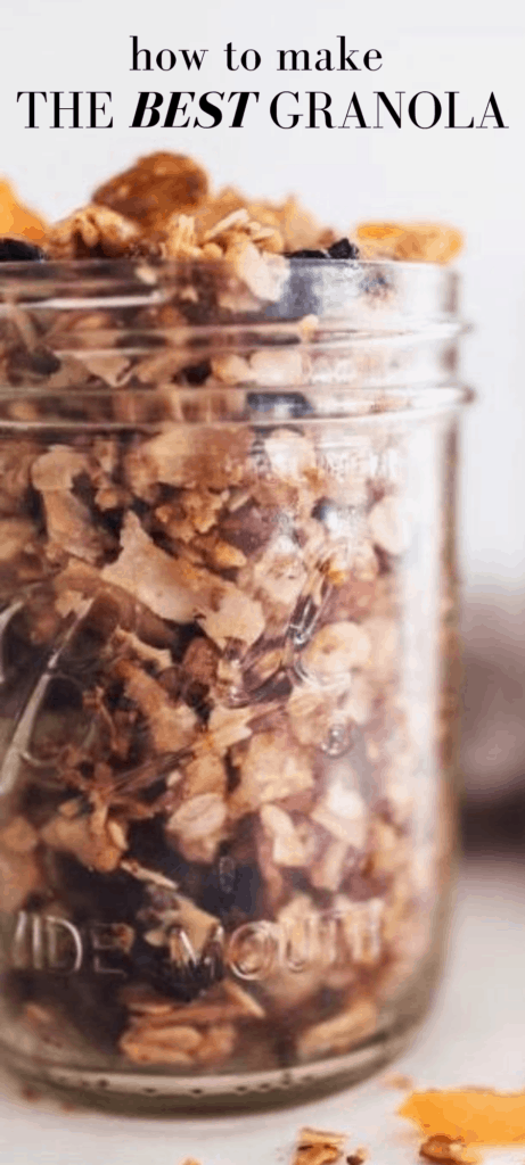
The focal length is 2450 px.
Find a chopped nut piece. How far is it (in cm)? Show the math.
Pixel: (154, 189)
Endpoints: (93, 201), (205, 176)
Span in pixels = sqrt((205 - 93)^2 + (201 - 176)^2) = 115 px
True span: about 1.7 cm
Distance from the camera = focal length * true span / span in pixels = 2450 * 1.7 / 115 = 36.2 cm
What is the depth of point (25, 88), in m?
0.41
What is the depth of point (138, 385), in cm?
30.9
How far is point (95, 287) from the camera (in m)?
0.31
